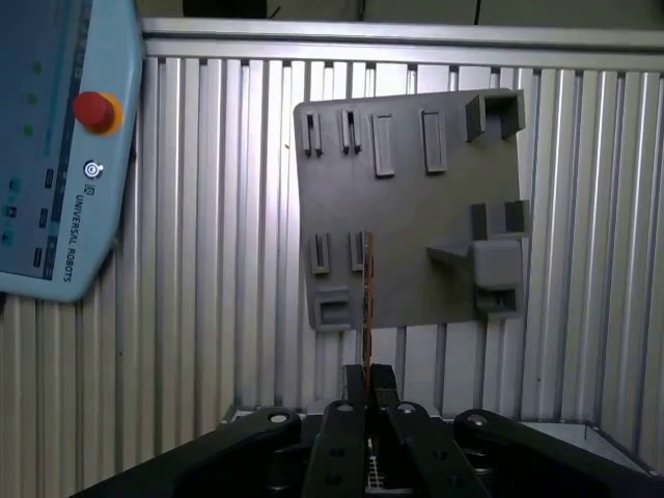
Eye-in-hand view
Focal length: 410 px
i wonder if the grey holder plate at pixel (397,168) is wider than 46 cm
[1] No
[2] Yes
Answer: 1
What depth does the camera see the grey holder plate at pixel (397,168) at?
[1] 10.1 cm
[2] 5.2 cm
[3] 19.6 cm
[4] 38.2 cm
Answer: 4
